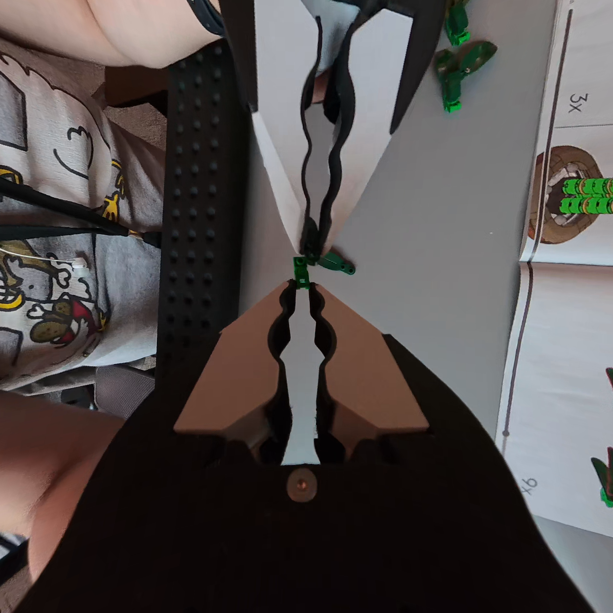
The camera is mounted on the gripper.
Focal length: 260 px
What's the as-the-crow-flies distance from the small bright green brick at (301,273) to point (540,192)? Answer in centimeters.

19.4 centimeters

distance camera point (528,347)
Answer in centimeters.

19.9 centimeters

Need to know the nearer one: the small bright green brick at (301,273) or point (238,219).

the small bright green brick at (301,273)

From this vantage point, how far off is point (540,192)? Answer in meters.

0.192 meters

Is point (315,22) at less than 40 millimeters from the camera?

no

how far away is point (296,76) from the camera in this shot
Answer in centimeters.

10.6 centimeters

